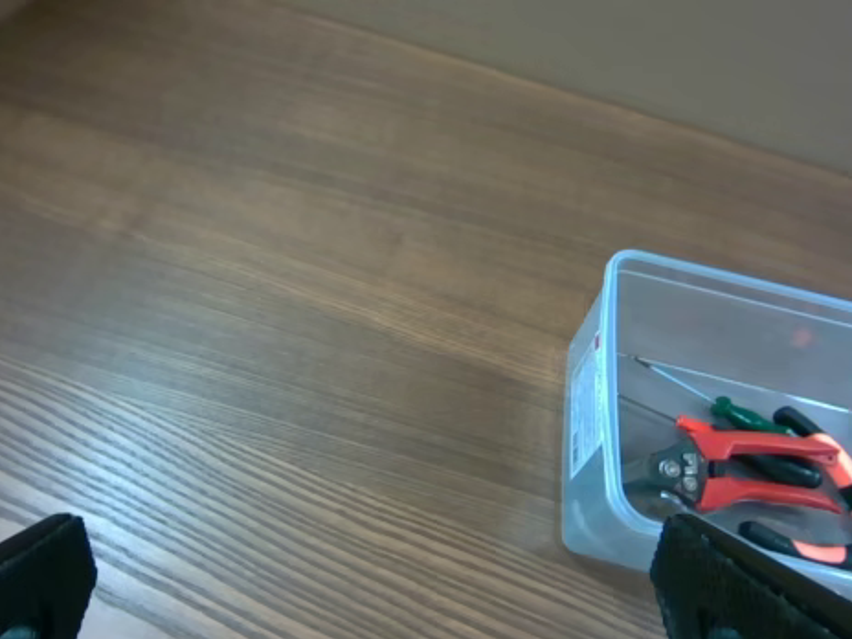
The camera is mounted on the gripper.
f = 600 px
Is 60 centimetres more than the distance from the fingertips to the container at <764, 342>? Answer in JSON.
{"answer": true}
